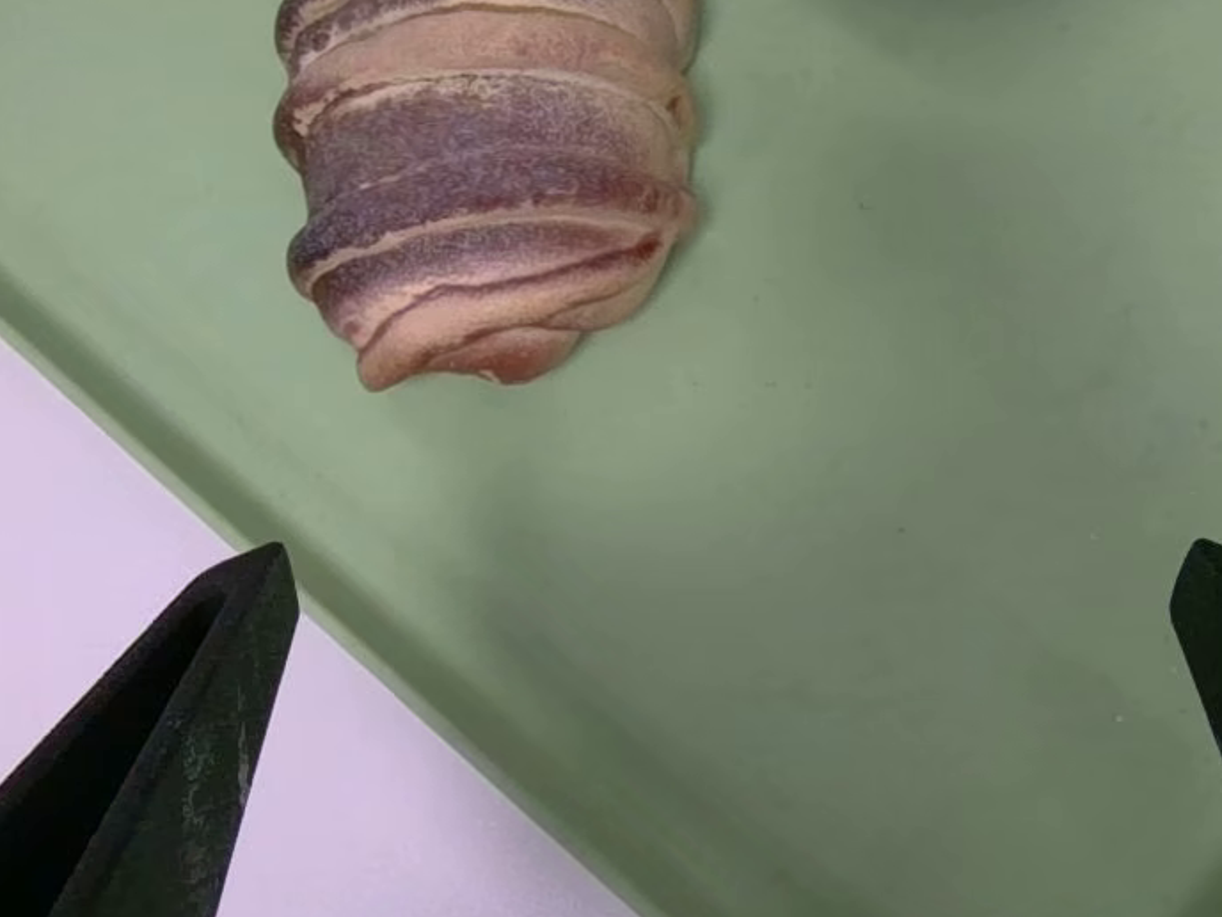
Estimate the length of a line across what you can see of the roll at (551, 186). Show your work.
True size ≈ 6.1 cm
Edges: (302, 186), (690, 186)
Size in pixels = 690 - 302 = 388 px
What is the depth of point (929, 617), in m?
0.184
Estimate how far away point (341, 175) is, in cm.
17.6
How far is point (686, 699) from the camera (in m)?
0.192
